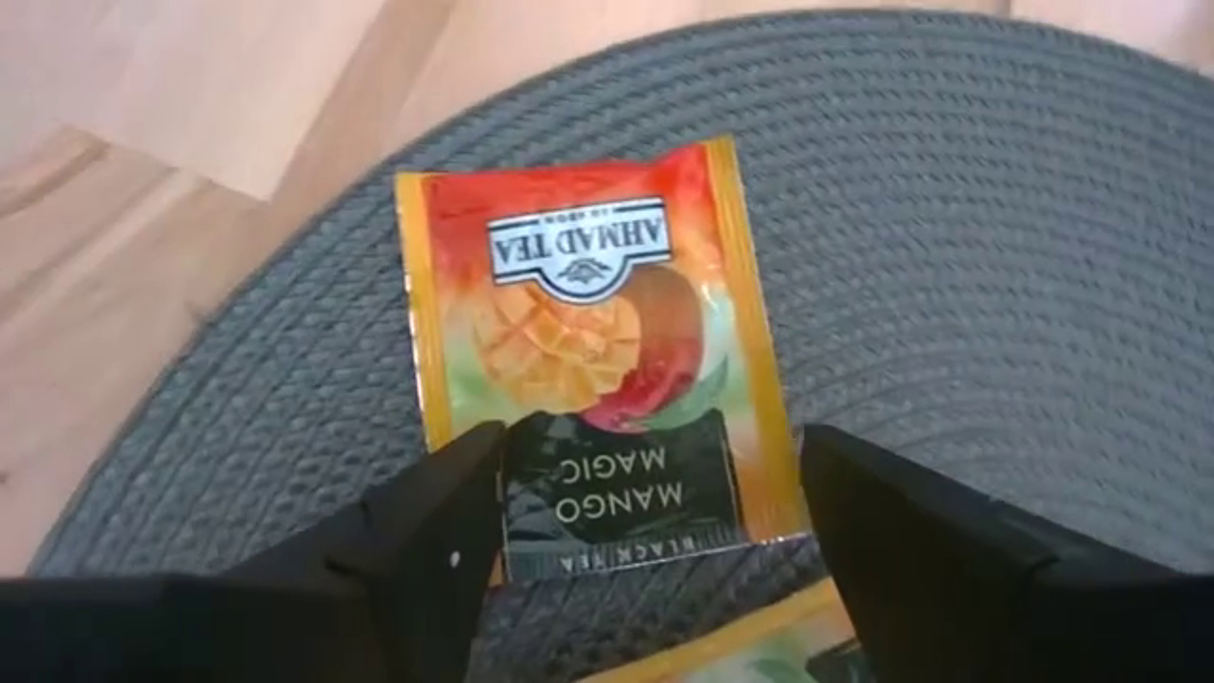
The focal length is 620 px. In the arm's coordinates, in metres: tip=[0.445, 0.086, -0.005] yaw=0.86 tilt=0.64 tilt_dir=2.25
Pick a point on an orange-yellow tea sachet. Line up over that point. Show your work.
Orange-yellow tea sachet: pixel (592, 340)
Spot straight below the gripper: (661, 449)
Gap right in the image ~ -0.013 m
Gap up in the image ~ 0.019 m
Image right, in the arm's axes = (cos(yaw), sin(yaw)) = (cos(0.86), sin(0.86)) = (0.652, 0.758)
Image up, in the arm's axes = (-sin(yaw), cos(yaw)) = (-0.758, 0.652)
Move = gap right * image right + gap up * image up = -0.013 * (0.652, 0.758) + 0.019 * (-0.758, 0.652) = (-0.023, 0.003) m
Goal = tip + move = (0.445, 0.086) + (-0.023, 0.003) = (0.422, 0.089) m
Distance to move = sqrt((-0.023)**2 + 0.003**2) = 0.023 m
Already lined up (within 0.02 m)? 0.023 >= 0.02, so no
